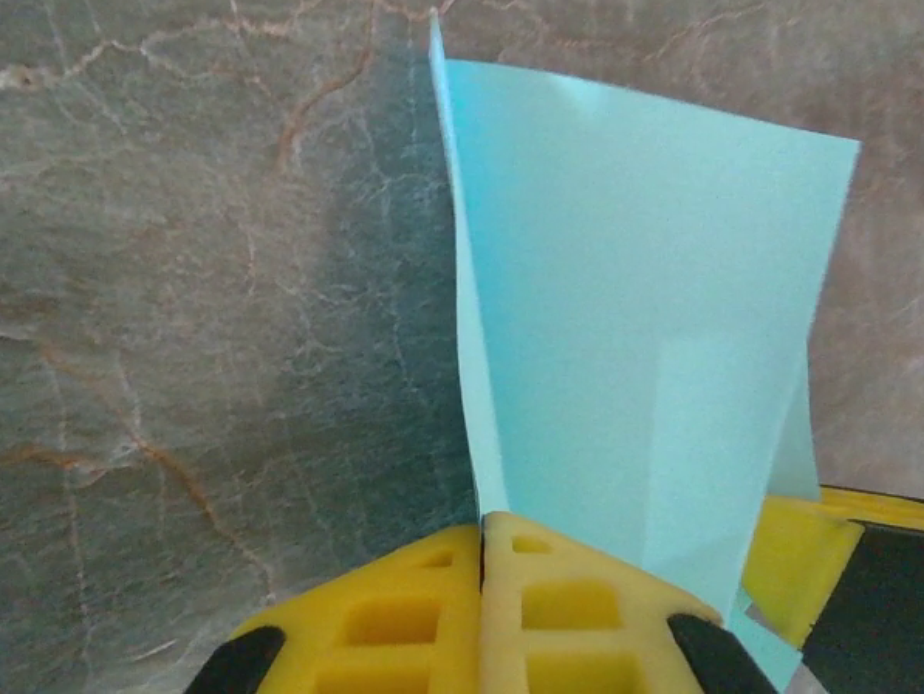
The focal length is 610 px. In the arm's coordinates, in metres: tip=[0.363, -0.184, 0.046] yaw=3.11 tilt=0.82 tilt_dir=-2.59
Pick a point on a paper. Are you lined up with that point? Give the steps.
Paper: pixel (646, 236)
Spot straight below the gripper: (382, 498)
Gap right in the image ≈ 0.074 m
Gap up in the image ≈ 0.054 m
Image right, in the arm's axes = (cos(yaw), sin(yaw)) = (cos(3.11), sin(3.11)) = (-1.000, 0.032)
Image up, in the arm's axes = (-sin(yaw), cos(yaw)) = (-0.032, -1.000)
Move = gap right × image right + gap up × image up = 0.074 × (-1.000, 0.032) + 0.054 × (-0.032, -1.000) = (-0.076, -0.052) m
New position = tip + move = (0.363, -0.184) + (-0.076, -0.052) = (0.287, -0.236) m
Length of the move = √((-0.076)² + (-0.052)²) = 0.092 m
Lined up (within 0.02 m)? 0.092 ≥ 0.02, so no
